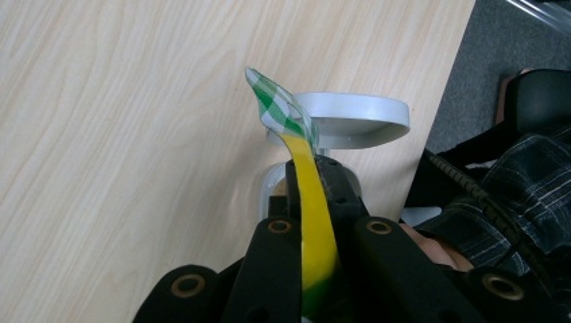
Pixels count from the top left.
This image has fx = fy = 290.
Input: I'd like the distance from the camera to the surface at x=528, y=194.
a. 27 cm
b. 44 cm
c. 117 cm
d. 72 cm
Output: a
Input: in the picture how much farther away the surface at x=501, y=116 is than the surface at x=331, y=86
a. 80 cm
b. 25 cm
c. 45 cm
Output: a
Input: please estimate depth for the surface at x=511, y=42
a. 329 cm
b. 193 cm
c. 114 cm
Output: c
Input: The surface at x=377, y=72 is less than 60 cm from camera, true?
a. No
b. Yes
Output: b
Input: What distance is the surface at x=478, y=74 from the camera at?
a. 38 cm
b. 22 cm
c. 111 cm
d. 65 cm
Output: c
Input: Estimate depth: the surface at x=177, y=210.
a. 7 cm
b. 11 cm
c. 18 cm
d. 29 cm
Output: d
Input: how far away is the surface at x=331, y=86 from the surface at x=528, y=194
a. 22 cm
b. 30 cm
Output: a
